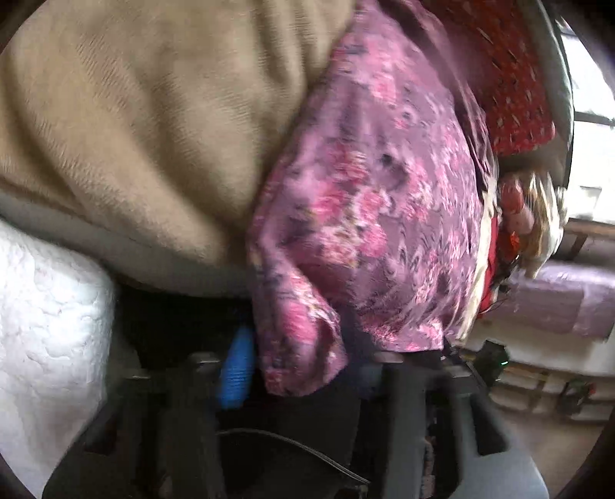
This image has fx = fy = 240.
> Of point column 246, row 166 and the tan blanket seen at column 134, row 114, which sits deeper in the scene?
Point column 246, row 166.
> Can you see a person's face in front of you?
No, there is no person's face in view.
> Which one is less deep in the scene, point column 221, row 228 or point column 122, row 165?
Point column 122, row 165.
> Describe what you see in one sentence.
A purple cloth with pink flowers hangs in front of dark gripper fingers, beside tan plush fabric and a white textured surface, with other items in the background on the right.
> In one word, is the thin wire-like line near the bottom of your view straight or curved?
Curved
